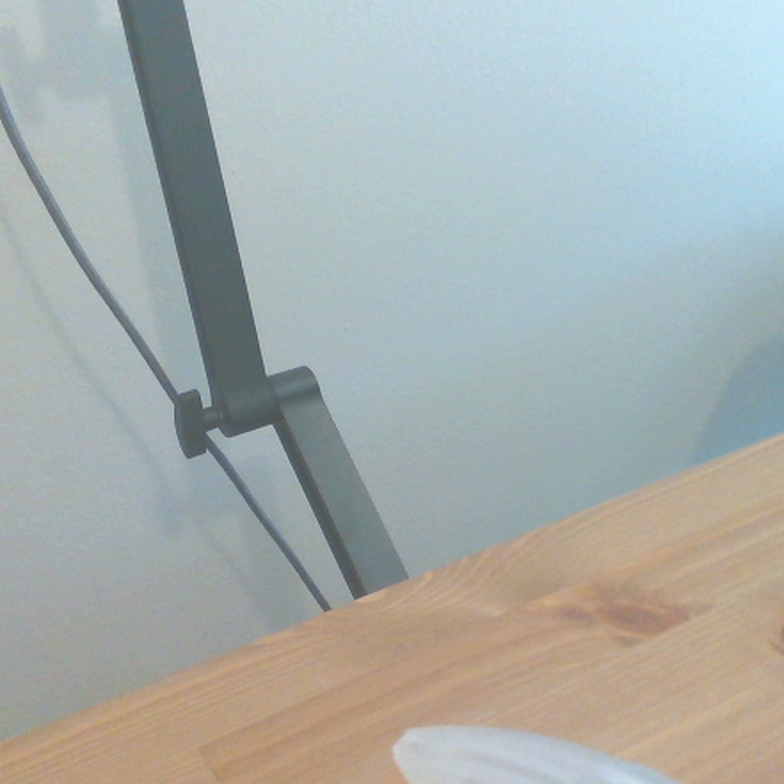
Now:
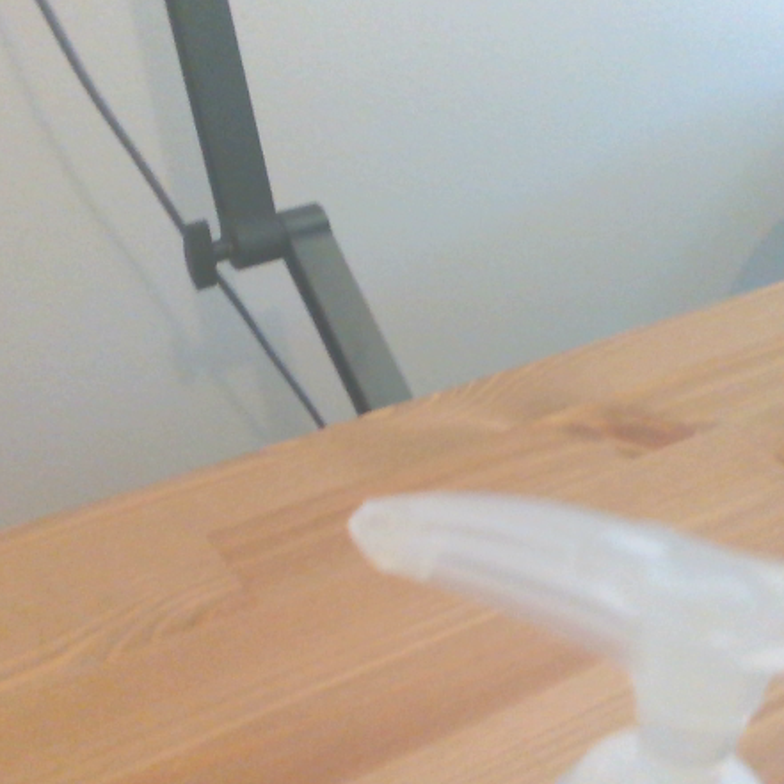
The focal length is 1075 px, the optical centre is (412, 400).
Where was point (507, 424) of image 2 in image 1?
[501, 608]
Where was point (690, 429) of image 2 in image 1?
[685, 612]
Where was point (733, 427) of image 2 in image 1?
[727, 609]
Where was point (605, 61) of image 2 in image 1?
[581, 205]
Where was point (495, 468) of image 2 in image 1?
[491, 661]
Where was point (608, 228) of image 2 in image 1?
[589, 361]
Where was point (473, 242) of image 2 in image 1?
[457, 380]
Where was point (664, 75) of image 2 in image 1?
[638, 215]
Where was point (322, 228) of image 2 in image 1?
[312, 393]
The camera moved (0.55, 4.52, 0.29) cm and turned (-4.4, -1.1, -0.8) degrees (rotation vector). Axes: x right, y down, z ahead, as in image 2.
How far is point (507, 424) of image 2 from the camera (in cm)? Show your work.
Match in image 1: (501, 608)
Lens distortion: small
With the camera's turn undone = (501, 608) rotated by (4.4, 1.1, 0.8) degrees = (518, 525)
Shift in y = 525 − 424 = 101 px
Pixels from centre = 525 − 400 = 125 px
Depth = (focal length × move down − pixels from centre × move ahead) / shift = (1075 × 4.52 − 125 × 0.29) / 101 = (4859 − 36.25) / 101 = 4822.75 / 101 = 47.8 cm
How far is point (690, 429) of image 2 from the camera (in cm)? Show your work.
Match in image 1: (685, 612)
Lens distortion: small
With the camera's turn undone = (685, 612) rotated by (4.4, 1.1, 0.8) degrees = (701, 532)
Shift in y = 532 − 429 = 103 px
Pixels from centre = 532 − 400 = 132 px
Depth = (focal length × move down − pixels from centre × move ahead) / shift = (1075 × 4.52 − 132 × 0.29) / 103 = (4859 − 38.28) / 103 = 4820.72 / 103 = 46.8 cm
